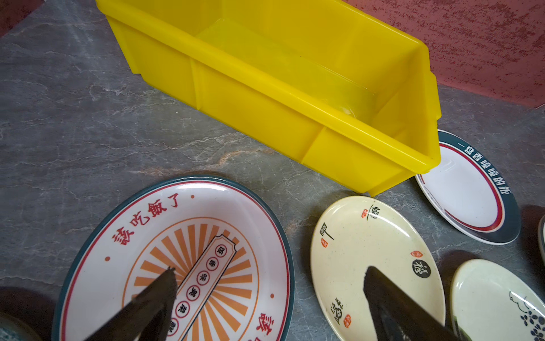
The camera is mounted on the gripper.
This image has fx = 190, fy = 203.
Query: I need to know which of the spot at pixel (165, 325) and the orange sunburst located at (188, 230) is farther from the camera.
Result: The orange sunburst located at (188, 230)
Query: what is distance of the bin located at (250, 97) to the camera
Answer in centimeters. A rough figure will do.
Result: 20 centimeters
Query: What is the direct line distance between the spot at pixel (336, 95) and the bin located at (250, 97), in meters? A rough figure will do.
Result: 0.20 meters
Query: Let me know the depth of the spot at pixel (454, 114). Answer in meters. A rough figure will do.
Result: 0.41 meters
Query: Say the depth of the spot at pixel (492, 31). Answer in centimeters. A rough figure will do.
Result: 39 centimeters
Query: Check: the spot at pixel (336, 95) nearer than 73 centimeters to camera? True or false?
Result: True
